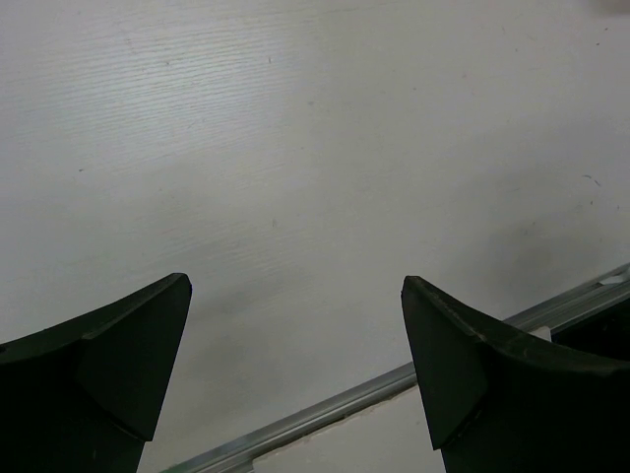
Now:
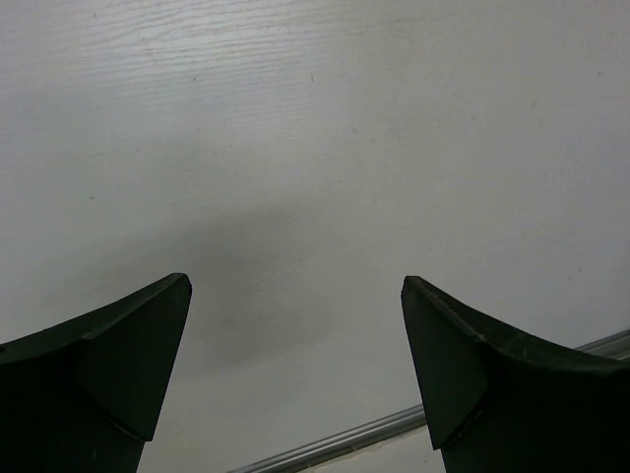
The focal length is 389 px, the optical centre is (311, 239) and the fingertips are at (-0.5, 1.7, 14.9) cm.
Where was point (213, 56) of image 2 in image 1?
[182, 43]
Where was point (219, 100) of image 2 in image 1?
[189, 80]
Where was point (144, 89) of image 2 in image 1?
[124, 72]
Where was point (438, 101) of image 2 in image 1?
[381, 76]
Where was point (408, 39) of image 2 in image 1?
[347, 25]
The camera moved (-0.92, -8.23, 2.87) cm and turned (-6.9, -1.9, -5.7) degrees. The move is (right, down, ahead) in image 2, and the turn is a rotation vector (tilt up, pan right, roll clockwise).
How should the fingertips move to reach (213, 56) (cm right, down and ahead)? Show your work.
Same point in image 1: (182, 43)
Lens distortion: small
With the camera's turn undone = (182, 43) rotated by (6.9, 1.9, 5.7) degrees = (211, -30)
Parallax in y = -30 - 56 = -86 px
Pixels from centre = -30 - 239 = -269 px
Depth = (focal length * move down - pixels from centre * move ahead) / parallax = (389 * (-8.23) - (-269) * 2.87) / (-86) = (-3201.47 - (-772.03)) / (-86) = -2429.44 / (-86) = 28.2 cm
Right of the camera = (x - centre x) * depth / focal length = (213 - 311) * 28.2 / 389 = -7.1 cm
Down from the camera = (y - centre y) * depth / focal length = (56 - 239) * 28.2 / 389 = -13.3 cm
Offset = (right, down, depth) - fingertips = (-7.1, -13.3, 28.2) - (-0.5, 1.7, 14.9) = (-6.6, -15.0, 13.3) cm
Between the fingers? no
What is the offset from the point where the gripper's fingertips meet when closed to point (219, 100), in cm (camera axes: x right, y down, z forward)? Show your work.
Same point in image 1: (189, 80)
Lens distortion: small
With the camera's turn undone = (189, 80) rotated by (6.9, 1.9, 5.7) degrees = (216, 13)
Parallax in y = 13 - 100 = -87 px
Pixels from centre = 13 - 239 = -226 px
Depth = (focal length * move down - pixels from centre * move ahead) / parallax = (389 * (-8.23) - (-226) * 2.87) / (-87) = (-3201.47 - (-648.62)) / (-87) = -2552.85 / (-87) = 29.3 cm
Right of the camera = (x - centre x) * depth / focal length = (219 - 311) * 29.3 / 389 = -6.9 cm
Down from the camera = (y - centre y) * depth / focal length = (100 - 239) * 29.3 / 389 = -10.5 cm
Offset = (right, down, depth) - fingertips = (-6.9, -10.5, 29.3) - (-0.5, 1.7, 14.9) = (-6.4, -12.2, 14.4) cm
Between the fingers? no
